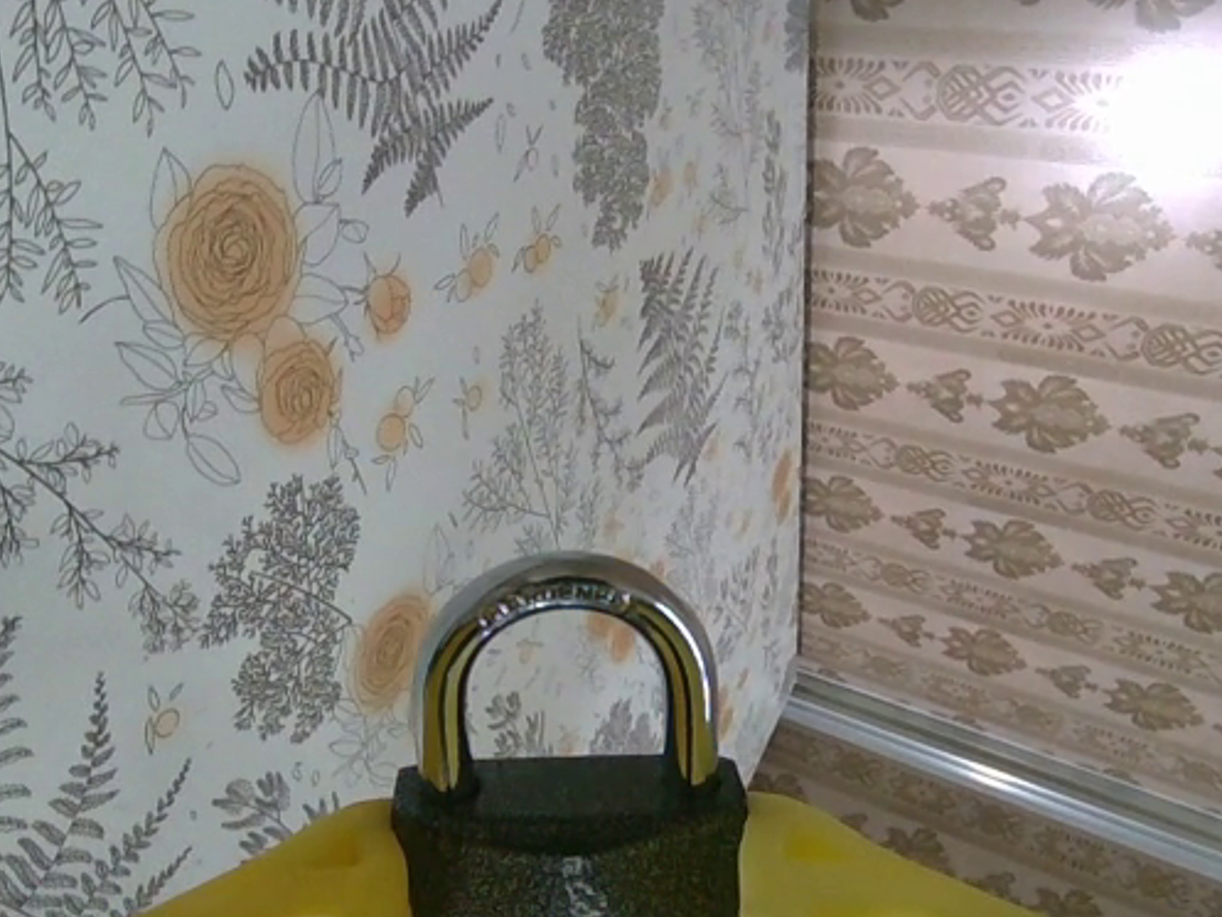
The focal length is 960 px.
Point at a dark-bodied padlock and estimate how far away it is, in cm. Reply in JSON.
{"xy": [574, 898], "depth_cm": 8.5}
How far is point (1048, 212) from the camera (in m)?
0.54
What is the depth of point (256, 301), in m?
0.23
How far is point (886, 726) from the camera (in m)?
0.95
